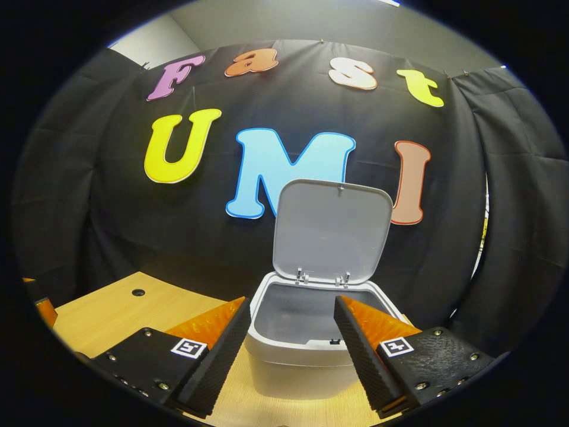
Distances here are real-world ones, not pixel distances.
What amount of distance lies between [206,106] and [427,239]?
93.1 cm

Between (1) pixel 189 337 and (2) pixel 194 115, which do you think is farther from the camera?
(2) pixel 194 115

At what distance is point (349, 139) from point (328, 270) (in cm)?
40.0

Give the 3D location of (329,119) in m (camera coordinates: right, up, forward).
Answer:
(0.129, 0.318, 0.482)

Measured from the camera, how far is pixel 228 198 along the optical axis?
523mm

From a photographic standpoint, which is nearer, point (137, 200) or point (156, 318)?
point (156, 318)

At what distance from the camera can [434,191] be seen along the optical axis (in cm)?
48.7

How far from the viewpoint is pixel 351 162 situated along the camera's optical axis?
48.1 centimetres

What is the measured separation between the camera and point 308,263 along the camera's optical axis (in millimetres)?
316

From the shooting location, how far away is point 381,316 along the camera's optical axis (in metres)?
0.095

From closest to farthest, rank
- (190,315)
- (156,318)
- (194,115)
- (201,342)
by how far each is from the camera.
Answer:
(201,342)
(156,318)
(190,315)
(194,115)

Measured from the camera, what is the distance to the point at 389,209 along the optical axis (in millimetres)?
269

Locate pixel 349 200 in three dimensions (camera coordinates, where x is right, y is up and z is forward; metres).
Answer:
(0.100, 0.023, 0.277)

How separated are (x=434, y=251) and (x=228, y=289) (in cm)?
74.5

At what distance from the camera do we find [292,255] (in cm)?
31.5

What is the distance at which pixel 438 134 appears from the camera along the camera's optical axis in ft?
1.473

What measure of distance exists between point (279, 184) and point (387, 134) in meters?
0.379

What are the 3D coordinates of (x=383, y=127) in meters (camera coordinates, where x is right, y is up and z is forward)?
(0.301, 0.306, 0.468)

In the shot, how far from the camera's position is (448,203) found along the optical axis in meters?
0.476

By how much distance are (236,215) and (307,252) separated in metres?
0.283

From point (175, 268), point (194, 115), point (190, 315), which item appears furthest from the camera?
point (175, 268)

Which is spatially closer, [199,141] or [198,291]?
[199,141]

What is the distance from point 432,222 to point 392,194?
0.216 metres
